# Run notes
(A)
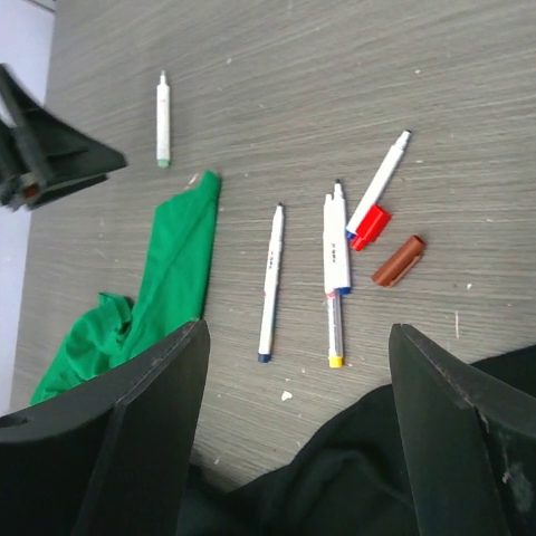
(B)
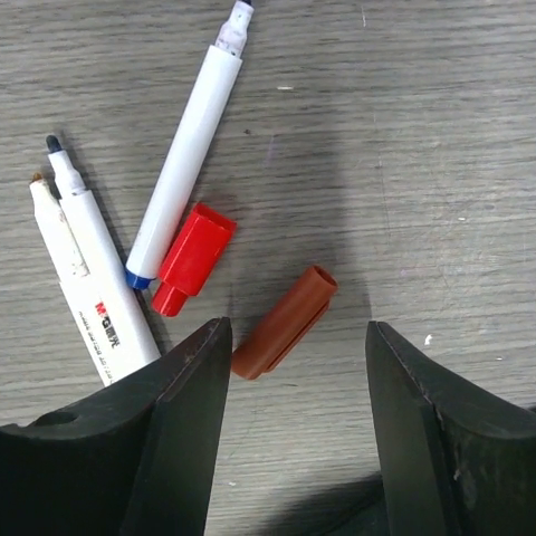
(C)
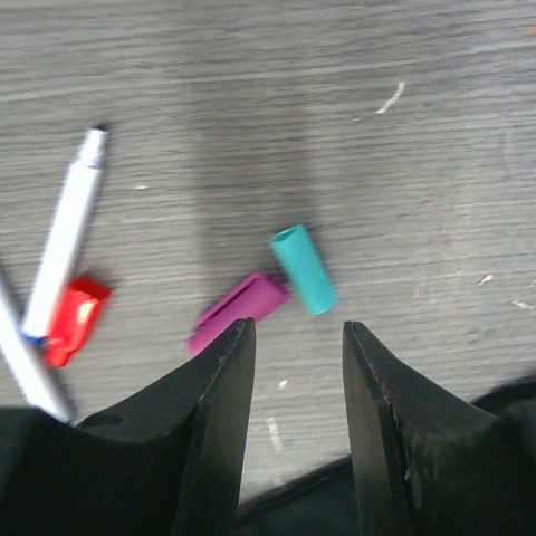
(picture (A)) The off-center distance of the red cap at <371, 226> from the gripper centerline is 2 inches right.
